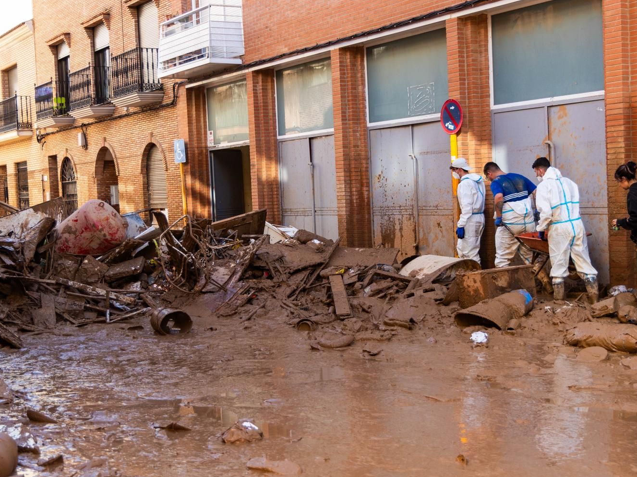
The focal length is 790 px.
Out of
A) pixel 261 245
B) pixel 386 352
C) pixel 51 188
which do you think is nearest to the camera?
pixel 386 352

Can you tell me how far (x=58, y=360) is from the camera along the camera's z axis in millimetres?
9182

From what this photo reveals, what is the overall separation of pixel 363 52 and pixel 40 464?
36.0ft

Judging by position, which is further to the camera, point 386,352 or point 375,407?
point 386,352

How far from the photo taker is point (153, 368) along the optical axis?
843cm

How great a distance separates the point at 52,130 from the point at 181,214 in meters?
9.22

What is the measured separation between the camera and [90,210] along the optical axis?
1417 cm

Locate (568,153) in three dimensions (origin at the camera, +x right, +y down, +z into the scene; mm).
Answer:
(3541, -1205, 11272)

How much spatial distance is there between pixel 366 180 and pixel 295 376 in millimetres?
7653

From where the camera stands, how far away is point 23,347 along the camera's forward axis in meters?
10.2

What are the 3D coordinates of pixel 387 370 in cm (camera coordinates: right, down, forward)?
(67, 130, 778)

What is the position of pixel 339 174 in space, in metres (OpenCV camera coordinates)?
(0.39, -1.21, 14.92)

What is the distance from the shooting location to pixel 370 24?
13938 millimetres

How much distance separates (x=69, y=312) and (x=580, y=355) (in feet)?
25.0

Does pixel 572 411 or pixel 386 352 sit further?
pixel 386 352

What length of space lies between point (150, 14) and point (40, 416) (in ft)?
54.1

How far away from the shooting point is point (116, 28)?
22.3m

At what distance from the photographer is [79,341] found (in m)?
10.5

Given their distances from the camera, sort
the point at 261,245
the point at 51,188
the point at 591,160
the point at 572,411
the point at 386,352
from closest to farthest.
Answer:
1. the point at 572,411
2. the point at 386,352
3. the point at 591,160
4. the point at 261,245
5. the point at 51,188

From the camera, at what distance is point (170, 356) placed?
9.09m

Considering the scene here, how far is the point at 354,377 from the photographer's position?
754 cm

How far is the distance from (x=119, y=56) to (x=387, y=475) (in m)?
18.9

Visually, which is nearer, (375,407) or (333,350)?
(375,407)
